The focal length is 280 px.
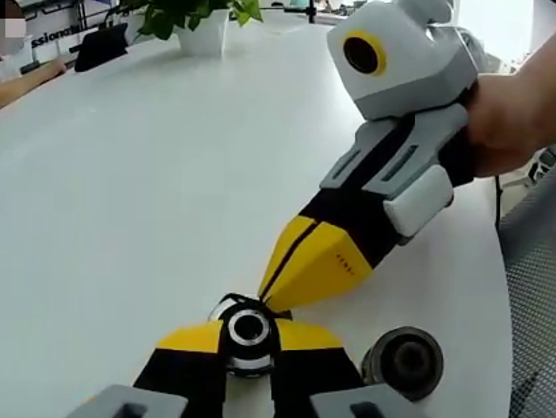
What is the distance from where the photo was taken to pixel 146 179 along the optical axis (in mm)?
242

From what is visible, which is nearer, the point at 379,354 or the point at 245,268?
the point at 379,354

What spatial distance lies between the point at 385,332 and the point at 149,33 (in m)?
0.770

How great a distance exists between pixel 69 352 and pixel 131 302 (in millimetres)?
54

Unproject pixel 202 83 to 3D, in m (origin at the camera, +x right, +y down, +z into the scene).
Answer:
(-0.134, -0.226, 0.458)

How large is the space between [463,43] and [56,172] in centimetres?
38.9

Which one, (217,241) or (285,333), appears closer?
(285,333)

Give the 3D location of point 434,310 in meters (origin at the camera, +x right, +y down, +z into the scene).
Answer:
(0.099, 0.065, 0.149)

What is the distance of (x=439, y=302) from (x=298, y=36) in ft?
3.439

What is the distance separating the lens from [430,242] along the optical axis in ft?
0.629

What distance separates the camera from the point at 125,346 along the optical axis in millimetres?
128

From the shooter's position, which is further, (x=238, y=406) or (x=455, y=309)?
(x=455, y=309)

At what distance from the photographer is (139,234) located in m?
0.191

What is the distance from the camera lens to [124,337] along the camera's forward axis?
13.2cm

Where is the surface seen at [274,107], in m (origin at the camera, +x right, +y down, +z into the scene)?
(-0.004, -0.139, 0.367)

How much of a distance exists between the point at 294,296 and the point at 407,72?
12.0 centimetres

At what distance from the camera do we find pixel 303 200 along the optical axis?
0.224m

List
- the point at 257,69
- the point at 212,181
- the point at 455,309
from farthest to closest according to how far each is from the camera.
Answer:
the point at 257,69 > the point at 212,181 > the point at 455,309

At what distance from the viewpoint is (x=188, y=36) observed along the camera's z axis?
0.597m

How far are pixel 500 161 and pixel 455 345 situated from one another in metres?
0.117

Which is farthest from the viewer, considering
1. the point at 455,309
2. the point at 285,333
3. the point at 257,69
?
the point at 257,69

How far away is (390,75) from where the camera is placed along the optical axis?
0.127 metres

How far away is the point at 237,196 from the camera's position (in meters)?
0.226
